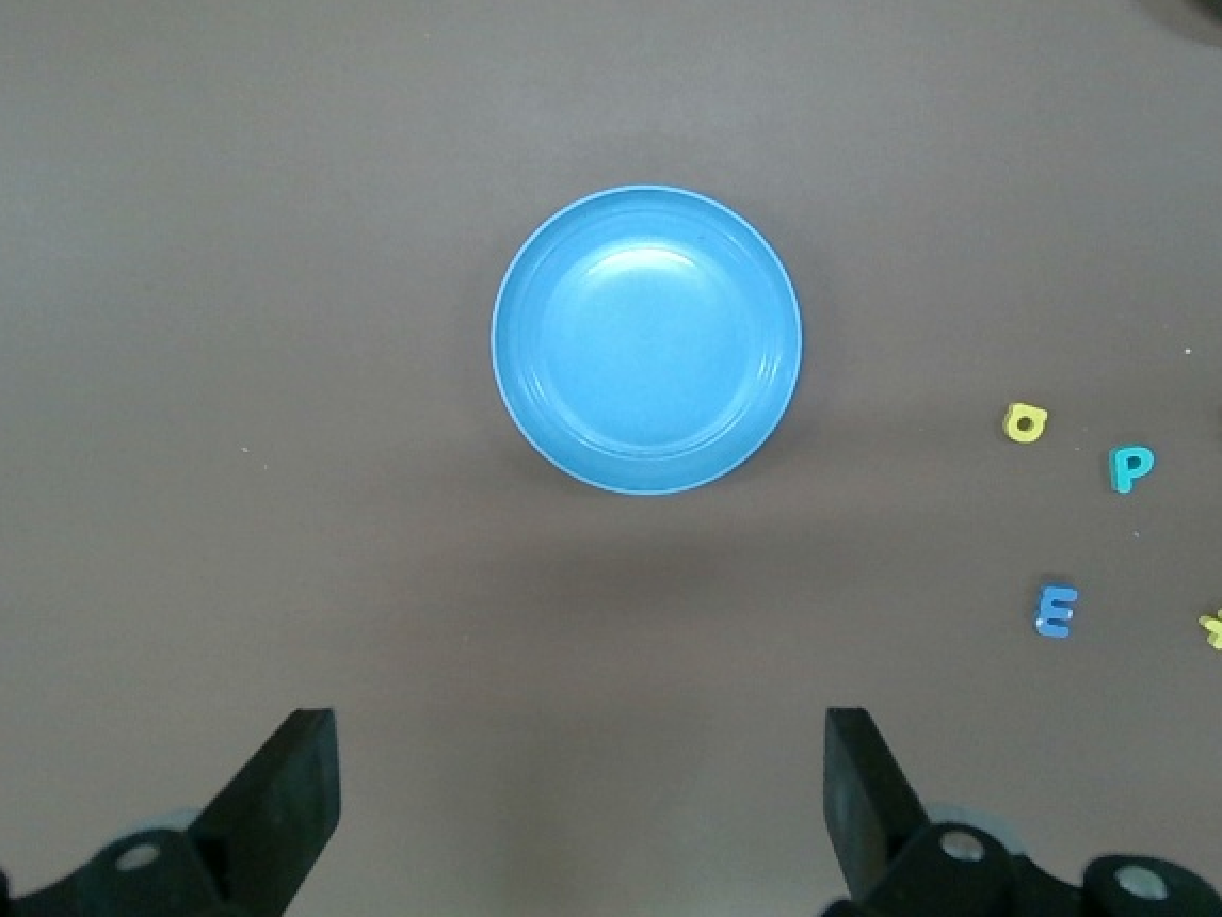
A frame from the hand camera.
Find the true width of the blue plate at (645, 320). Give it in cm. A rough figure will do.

20

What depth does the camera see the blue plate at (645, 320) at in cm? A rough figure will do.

54

